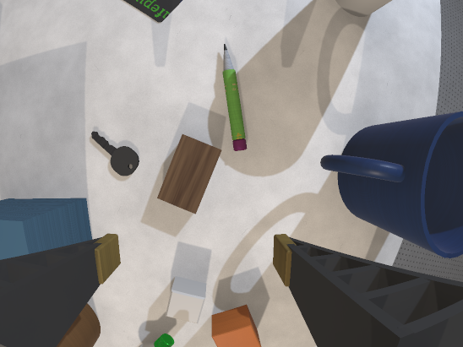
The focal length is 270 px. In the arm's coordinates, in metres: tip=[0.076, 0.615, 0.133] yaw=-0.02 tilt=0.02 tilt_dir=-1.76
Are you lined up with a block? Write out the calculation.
Block: pixel (189, 174)
Going straight down, the gripper lands at: (202, 214)
Gap right in the picture ≈ -0.008 m
Gap up in the picture ≈ 0.034 m
Picture right, in the arm's axes = (cos(yaw), sin(yaw)) = (cos(-0.02), sin(-0.02)) = (1.000, -0.020)
Picture up, in the arm's axes = (-sin(yaw), cos(yaw)) = (0.020, 1.000)
Move = gap right · picture right + gap up · picture up = -0.008 · (1.000, -0.020) + 0.034 · (0.020, 1.000) = (-0.007, 0.034) m
New position = tip + move = (0.076, 0.615) + (-0.007, 0.034) = (0.069, 0.649) m
Length of the move = √((-0.007)² + 0.034²) = 0.035 m
Lined up (within 0.02 m)? 0.035 ≥ 0.02, so no
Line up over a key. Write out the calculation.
Key: pixel (118, 156)
Going straight down, the gripper lands at: (202, 214)
Gap right in the picture ≈ -0.066 m
Gap up in the picture ≈ 0.047 m
Picture right, in the arm's axes = (cos(yaw), sin(yaw)) = (cos(-0.02), sin(-0.02)) = (1.000, -0.020)
Picture up, in the arm's axes = (-sin(yaw), cos(yaw)) = (0.020, 1.000)
Move = gap right · picture right + gap up · picture up = -0.066 · (1.000, -0.020) + 0.047 · (0.020, 1.000) = (-0.065, 0.048) m
New position = tip + move = (0.076, 0.615) + (-0.065, 0.048) = (0.011, 0.663) m
Length of the move = √((-0.065)² + 0.048²) = 0.081 m
Lined up before moving (within 0.02 m)? 0.081 ≥ 0.02, so no
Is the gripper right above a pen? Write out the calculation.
Pen: pixel (233, 104)
Going straight down, the gripper lands at: (202, 214)
Gap right in the picture ≈ 0.025 m
Gap up in the picture ≈ 0.085 m
Picture right, in the arm's axes = (cos(yaw), sin(yaw)) = (cos(-0.02), sin(-0.02)) = (1.000, -0.020)
Picture up, in the arm's axes = (-sin(yaw), cos(yaw)) = (0.020, 1.000)
Move = gap right · picture right + gap up · picture up = 0.025 · (1.000, -0.020) + 0.085 · (0.020, 1.000) = (0.027, 0.085) m
New position = tip + move = (0.076, 0.615) + (0.027, 0.085) = (0.103, 0.700) m
Length of the move = √(0.027² + 0.085²) = 0.089 m
Lined up (within 0.02 m)? 0.089 ≥ 0.02, so no
